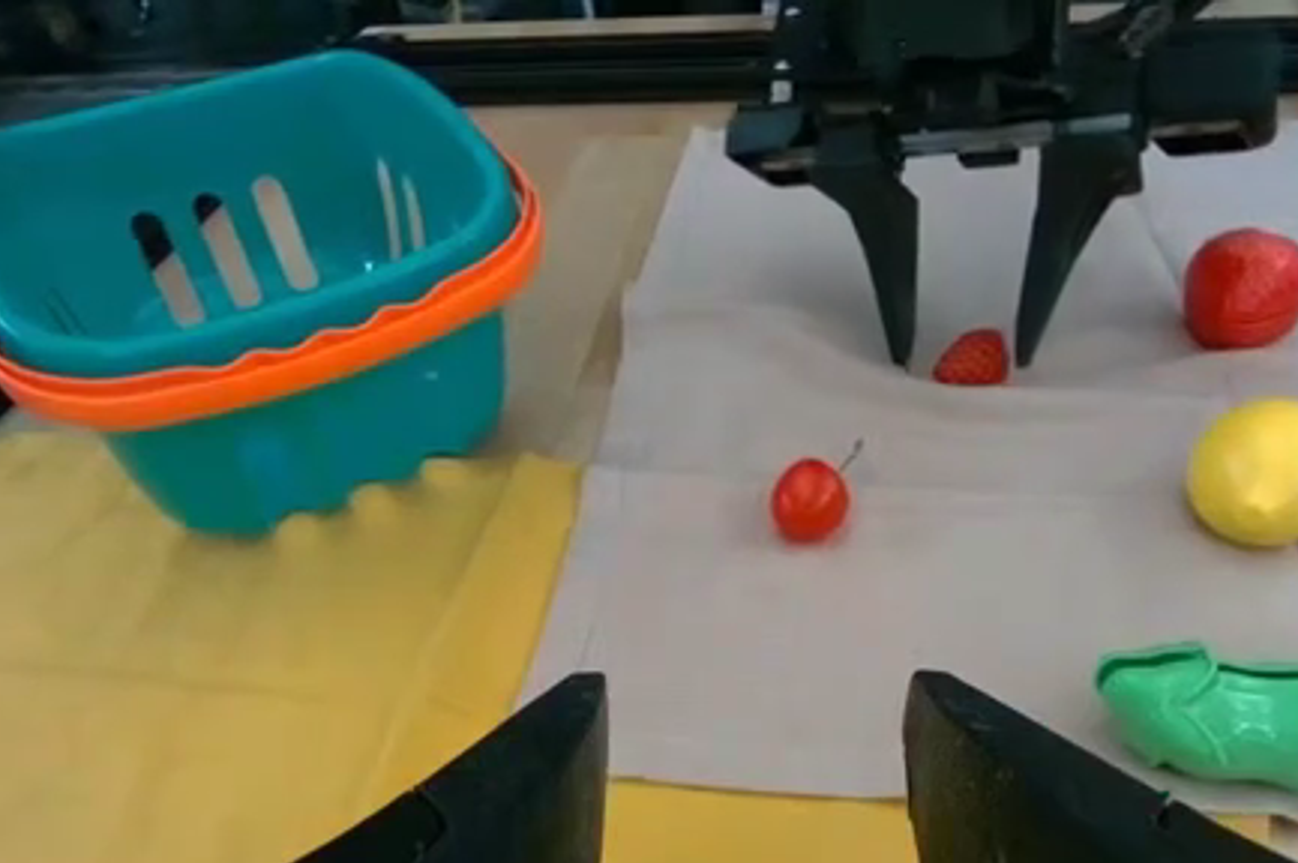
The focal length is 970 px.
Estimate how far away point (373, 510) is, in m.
0.33
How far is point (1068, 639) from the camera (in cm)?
27.3
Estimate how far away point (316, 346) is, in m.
0.27
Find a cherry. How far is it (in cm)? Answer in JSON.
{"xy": [813, 498], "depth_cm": 30.1}
